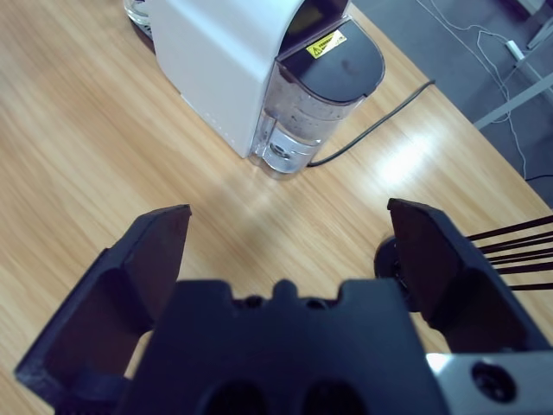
(1) Is the camera closer to the surface at (408, 259) than to the surface at (289, 15)? Return a boolean.
Solution: True
(2) Does the surface at (264, 246) sit beyond the 15 cm mark from the camera? Return a boolean.
Solution: True
(3) Of the two, the surface at (363, 107) and the surface at (100, 214), which is closest to the camera?
Solution: surface at (100, 214)
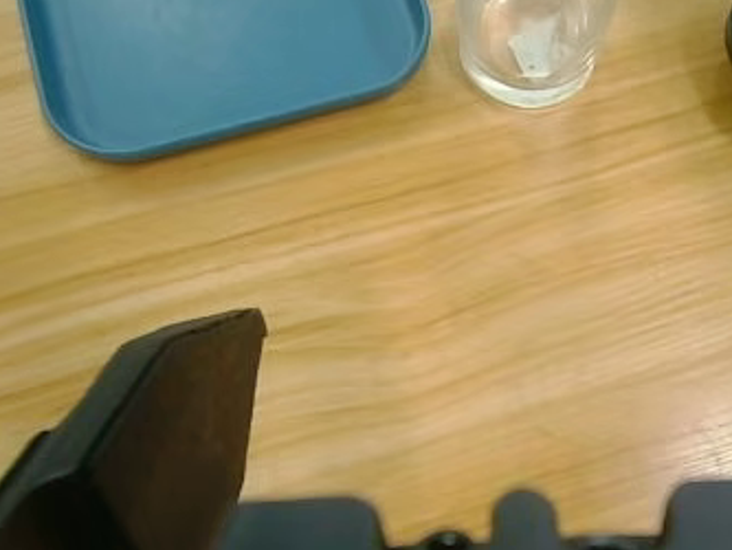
(4) Is the camera closer to the surface at (106, 487) than to the surface at (618, 350)? Return a boolean.
Solution: True
(5) Does the surface at (552, 350) sit beyond the 58 cm mark from the camera? Return a boolean.
Solution: False
(6) Of the two, the surface at (258, 3) and the surface at (319, 392), which is closest to the camera?
Solution: surface at (319, 392)
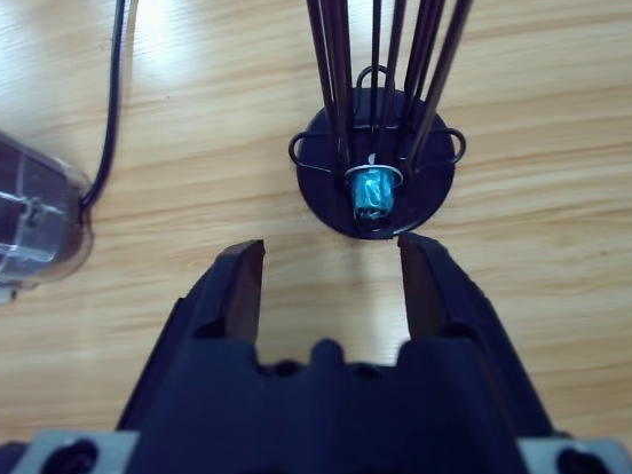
(7) Does the surface at (562, 151) sit beyond the 10 cm mark from the camera? Return a boolean.
Solution: True
(8) Of the two, the surface at (302, 78) and the surface at (483, 277), which is closest to the camera?
Solution: surface at (483, 277)
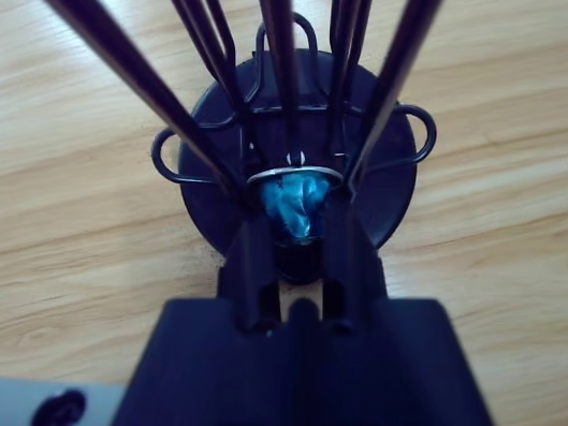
(9) Does the small blue capsule at (290, 205) sit beyond the 20 cm mark from the camera? Return a boolean.
Solution: False
